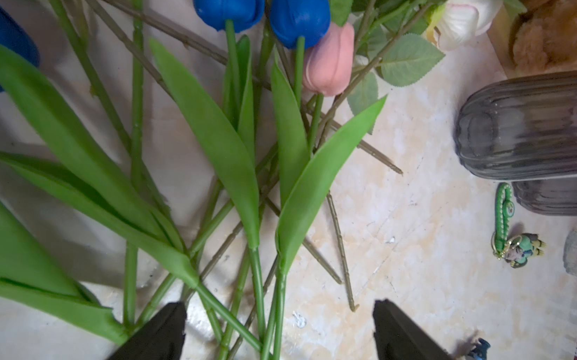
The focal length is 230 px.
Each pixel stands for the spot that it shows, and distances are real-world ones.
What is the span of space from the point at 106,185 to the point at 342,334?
8.62 inches

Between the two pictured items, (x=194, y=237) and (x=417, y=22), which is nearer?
(x=194, y=237)

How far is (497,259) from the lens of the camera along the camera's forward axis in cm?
34.5

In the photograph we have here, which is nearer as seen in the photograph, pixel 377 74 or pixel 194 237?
pixel 194 237

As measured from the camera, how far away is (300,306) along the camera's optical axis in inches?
7.76

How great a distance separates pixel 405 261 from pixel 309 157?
18.4 cm

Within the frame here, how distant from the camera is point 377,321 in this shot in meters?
0.094

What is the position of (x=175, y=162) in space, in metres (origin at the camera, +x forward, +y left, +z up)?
(0.148, 0.072, 0.010)

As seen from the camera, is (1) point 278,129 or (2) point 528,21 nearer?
(1) point 278,129

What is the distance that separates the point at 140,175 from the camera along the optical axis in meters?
0.128

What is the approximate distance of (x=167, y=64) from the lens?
0.104 m

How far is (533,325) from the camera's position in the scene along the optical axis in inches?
16.23

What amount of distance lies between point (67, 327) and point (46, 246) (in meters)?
0.045

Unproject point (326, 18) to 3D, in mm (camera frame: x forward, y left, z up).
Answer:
(136, -22, 86)

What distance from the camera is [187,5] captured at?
14.7 cm

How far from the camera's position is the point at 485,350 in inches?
12.17

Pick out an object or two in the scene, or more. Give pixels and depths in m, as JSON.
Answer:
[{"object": "pink tulip", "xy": [331, 60], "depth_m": 0.146}]

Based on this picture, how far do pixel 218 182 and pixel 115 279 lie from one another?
80 mm
